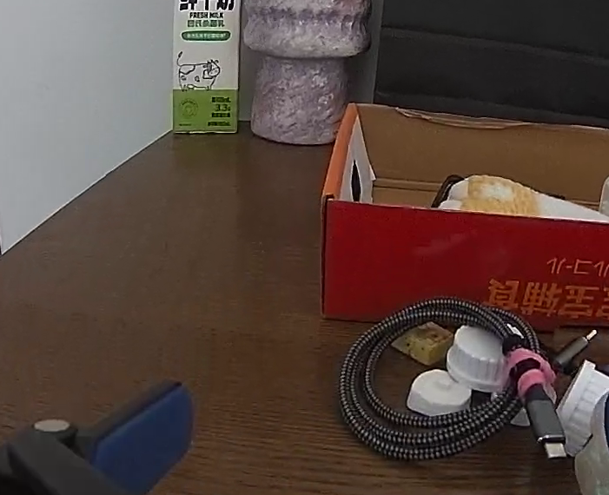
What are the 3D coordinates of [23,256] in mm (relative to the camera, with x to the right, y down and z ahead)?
(-194, 7, 416)

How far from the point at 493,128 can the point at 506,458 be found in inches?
13.08

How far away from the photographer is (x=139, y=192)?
0.533m

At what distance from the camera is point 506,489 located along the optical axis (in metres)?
0.238

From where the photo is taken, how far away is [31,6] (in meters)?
0.780

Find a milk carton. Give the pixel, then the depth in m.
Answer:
[208, 26], 0.650 m

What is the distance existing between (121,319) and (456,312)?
0.182 m

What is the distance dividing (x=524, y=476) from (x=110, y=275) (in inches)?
10.65

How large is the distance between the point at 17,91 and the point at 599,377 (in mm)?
838

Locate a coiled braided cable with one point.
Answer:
(406,384)

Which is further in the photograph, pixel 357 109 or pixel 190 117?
pixel 190 117

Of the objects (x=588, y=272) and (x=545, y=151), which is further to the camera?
(x=545, y=151)

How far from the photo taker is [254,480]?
0.246 meters

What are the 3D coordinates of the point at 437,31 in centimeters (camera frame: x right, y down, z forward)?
(12.5, -21.0, 59.7)

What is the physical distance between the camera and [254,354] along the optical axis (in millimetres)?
326

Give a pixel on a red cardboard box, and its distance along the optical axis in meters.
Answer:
[579, 265], 0.318 meters

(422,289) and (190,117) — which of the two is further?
(190,117)

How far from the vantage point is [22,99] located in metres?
0.836

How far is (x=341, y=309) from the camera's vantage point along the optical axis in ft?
1.151

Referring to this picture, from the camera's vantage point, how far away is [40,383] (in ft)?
0.966
